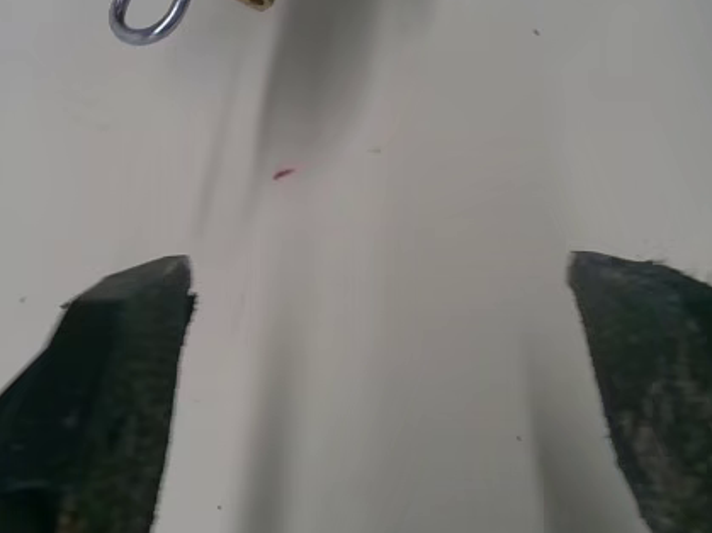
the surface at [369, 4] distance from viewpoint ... 25 cm
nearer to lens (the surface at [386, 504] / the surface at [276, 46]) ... The surface at [386, 504]
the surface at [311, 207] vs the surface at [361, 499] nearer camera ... The surface at [361, 499]
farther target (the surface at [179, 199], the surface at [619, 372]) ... The surface at [179, 199]
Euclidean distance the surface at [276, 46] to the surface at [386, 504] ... 17 cm
